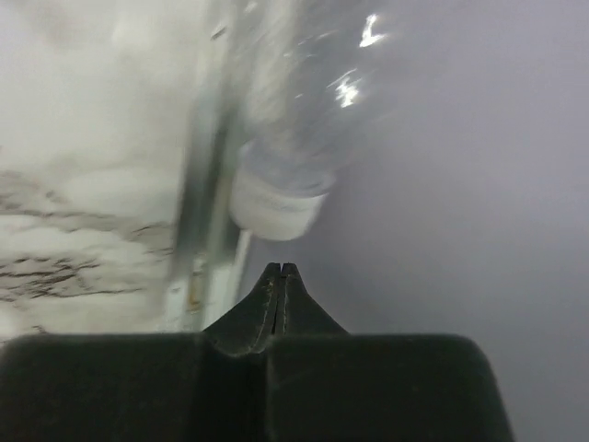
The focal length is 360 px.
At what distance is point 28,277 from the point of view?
0.092 metres

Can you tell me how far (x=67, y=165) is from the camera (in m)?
0.084

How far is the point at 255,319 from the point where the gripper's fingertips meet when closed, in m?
0.061

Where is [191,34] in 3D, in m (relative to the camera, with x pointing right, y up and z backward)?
(-0.025, 0.044, -0.085)

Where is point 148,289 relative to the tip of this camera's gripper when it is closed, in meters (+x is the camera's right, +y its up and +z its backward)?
(-0.041, -0.001, 0.036)

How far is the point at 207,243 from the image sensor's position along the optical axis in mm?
122

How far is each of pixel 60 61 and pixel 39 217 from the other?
0.122 feet

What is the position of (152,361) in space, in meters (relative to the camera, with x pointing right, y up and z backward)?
(-0.013, -0.013, -0.033)

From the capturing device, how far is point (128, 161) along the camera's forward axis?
0.091 m

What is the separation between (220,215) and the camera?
4.74 inches

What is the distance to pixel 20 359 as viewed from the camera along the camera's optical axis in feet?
0.109

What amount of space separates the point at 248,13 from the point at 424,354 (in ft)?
0.297

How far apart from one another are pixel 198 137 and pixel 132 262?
0.042 m

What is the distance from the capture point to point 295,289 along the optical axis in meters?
0.111

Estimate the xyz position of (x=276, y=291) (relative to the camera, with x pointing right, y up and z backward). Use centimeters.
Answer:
(-0.6, -2.1, -10.9)

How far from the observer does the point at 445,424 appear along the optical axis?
0.029 meters

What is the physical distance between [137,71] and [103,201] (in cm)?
3.4

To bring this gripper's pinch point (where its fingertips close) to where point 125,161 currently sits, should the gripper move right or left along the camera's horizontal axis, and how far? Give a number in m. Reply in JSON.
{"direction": "left", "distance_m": 0.037}

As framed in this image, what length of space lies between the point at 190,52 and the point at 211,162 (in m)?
0.031

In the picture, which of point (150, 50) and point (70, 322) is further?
point (70, 322)

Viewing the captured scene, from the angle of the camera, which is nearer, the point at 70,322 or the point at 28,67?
the point at 28,67

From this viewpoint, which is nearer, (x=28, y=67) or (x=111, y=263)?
(x=28, y=67)

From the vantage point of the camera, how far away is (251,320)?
8.7 centimetres

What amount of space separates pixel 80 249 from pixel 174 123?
42 millimetres
